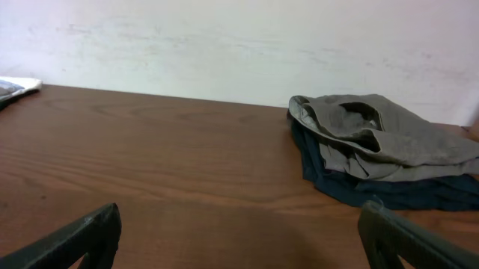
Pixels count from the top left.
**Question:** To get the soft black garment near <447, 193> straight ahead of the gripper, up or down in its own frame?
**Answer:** You'd move down.

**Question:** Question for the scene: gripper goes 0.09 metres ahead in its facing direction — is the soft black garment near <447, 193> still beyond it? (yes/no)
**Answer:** Yes.

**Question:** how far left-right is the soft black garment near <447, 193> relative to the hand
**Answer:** Just about 0.292 metres right.

